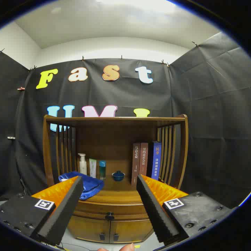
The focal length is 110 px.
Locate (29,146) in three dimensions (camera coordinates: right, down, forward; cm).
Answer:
(-105.8, 25.8, 91.9)

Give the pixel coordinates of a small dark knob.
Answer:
(109, 216)

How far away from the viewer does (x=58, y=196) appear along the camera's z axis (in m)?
0.073

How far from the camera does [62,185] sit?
0.097 metres

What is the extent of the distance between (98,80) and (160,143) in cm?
99.5

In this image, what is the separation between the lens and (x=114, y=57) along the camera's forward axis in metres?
1.253

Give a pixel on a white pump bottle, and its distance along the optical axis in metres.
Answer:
(82, 164), 0.585 metres

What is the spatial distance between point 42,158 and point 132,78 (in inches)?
56.38

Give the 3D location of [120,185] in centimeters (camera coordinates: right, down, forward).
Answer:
(-1.9, 36.5, 52.5)

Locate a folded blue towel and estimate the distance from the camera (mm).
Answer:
(87, 186), 397 mm

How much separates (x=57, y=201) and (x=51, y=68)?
167.2 cm

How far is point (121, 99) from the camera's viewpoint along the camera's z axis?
111.0 cm

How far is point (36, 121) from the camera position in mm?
973

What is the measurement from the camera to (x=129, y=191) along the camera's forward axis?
468 millimetres

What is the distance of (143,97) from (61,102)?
85.2cm

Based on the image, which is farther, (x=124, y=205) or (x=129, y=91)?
(x=129, y=91)

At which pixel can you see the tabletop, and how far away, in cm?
(115, 196), 41.4 cm

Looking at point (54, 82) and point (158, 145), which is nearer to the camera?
point (158, 145)

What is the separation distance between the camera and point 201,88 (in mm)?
820

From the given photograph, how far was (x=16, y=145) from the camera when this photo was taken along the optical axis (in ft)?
2.792

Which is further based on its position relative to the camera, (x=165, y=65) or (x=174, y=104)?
(x=165, y=65)

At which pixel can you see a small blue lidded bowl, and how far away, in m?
(118, 176), 0.571 m
